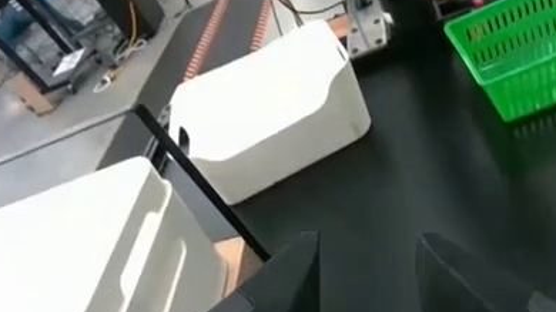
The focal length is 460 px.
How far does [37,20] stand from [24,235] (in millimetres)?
3970

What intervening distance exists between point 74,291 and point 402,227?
0.746 feet

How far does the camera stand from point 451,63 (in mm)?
466

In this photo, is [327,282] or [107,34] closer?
[327,282]

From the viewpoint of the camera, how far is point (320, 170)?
0.45 metres

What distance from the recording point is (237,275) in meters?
0.34

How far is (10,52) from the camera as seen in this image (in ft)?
11.95

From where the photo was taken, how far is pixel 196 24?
3577mm

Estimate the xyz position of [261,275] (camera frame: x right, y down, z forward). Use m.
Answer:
(-0.003, 0.021, 0.080)

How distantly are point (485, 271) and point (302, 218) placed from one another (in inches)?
13.27

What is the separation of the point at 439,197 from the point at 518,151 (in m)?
0.07

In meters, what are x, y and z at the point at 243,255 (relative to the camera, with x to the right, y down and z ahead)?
(-0.026, 0.077, 0.356)

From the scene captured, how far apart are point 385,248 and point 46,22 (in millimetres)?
4108

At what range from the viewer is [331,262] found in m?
0.36

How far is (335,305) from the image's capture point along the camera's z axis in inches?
13.09

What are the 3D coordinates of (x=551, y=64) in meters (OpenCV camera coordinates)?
(0.205, -0.069, 0.328)

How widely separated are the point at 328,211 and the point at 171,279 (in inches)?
6.40

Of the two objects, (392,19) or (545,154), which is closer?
(545,154)

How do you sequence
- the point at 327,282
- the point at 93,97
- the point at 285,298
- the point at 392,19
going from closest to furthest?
the point at 285,298 < the point at 327,282 < the point at 392,19 < the point at 93,97

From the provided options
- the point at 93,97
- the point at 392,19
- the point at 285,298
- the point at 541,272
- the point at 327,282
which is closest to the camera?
the point at 285,298

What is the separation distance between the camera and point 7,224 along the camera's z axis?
1.203 feet

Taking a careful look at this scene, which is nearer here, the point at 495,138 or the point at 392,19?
the point at 495,138

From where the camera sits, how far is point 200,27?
3.49 m
